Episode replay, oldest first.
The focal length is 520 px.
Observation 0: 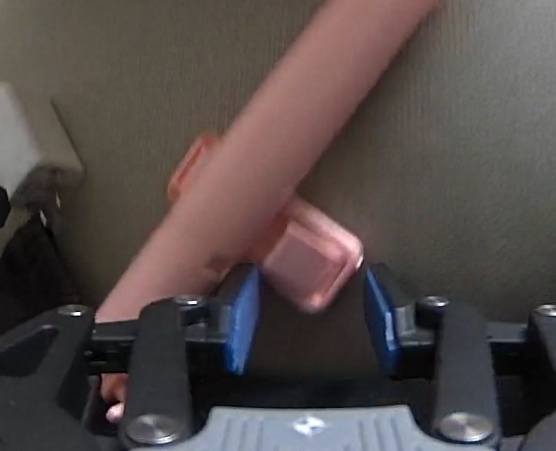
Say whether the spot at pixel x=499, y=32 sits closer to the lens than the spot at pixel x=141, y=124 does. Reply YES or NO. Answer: YES.
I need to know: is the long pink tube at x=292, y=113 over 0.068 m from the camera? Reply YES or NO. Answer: YES.
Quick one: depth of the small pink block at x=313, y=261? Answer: 0.164 m.
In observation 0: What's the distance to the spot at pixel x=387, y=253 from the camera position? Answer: 0.164 m.
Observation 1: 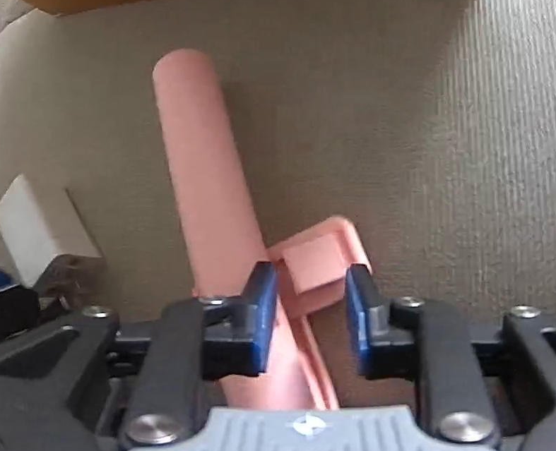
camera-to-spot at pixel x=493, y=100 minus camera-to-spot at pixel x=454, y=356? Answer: 0.105 m.
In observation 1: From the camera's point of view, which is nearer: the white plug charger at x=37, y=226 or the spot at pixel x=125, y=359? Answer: The spot at pixel x=125, y=359.
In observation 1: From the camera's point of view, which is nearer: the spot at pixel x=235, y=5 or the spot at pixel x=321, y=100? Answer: The spot at pixel x=321, y=100.
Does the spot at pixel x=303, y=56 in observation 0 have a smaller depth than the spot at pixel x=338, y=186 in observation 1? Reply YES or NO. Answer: YES.
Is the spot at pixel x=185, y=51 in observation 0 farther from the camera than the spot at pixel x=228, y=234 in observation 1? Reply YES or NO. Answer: YES.
